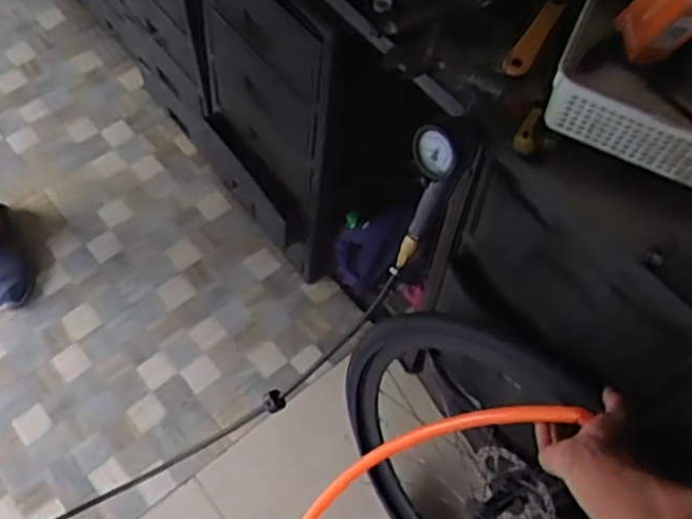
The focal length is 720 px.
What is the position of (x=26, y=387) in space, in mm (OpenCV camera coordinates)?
(-654, 261, 1481)

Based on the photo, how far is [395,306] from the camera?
1557mm

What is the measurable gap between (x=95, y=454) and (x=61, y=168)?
0.702 meters

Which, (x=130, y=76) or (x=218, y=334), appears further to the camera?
(x=130, y=76)

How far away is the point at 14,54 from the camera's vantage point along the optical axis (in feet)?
6.196

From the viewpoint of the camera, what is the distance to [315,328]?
157.3 centimetres

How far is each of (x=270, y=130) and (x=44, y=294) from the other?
2.192 ft

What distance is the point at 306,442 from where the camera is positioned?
1.423 m

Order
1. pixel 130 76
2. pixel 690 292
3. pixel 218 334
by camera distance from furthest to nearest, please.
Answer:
pixel 130 76 → pixel 218 334 → pixel 690 292

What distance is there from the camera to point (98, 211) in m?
1.694

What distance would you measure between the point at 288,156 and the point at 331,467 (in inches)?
24.27

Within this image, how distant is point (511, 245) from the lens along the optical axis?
0.935 meters

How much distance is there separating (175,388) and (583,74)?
1043 millimetres

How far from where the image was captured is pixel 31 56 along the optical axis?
188.8 centimetres

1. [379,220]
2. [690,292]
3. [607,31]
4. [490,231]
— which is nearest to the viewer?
[690,292]

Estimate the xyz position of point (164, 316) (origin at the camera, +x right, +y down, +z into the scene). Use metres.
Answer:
(-0.397, 0.124, 1.583)

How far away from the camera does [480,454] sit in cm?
110.9

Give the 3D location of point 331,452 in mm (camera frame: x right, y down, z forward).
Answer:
(-28, 382, 1430)

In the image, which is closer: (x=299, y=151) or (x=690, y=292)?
(x=690, y=292)

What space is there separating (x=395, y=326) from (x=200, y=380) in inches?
23.58

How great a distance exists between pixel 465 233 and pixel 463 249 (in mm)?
24

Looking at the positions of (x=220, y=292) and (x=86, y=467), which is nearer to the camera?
(x=86, y=467)

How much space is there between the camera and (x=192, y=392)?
4.892 feet
